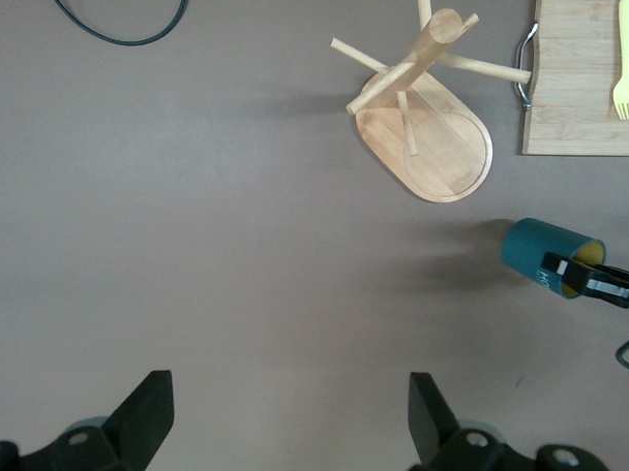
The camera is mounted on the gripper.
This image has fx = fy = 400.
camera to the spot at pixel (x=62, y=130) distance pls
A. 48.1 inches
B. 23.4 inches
B.
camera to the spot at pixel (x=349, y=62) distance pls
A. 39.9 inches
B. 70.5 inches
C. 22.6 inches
C.
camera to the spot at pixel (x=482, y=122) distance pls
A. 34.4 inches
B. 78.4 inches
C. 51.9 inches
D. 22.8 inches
D.
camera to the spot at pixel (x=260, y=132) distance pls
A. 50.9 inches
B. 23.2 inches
B.
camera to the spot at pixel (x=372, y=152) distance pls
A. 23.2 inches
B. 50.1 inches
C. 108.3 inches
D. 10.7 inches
A.
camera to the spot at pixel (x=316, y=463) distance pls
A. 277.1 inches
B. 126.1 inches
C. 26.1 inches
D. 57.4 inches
C.
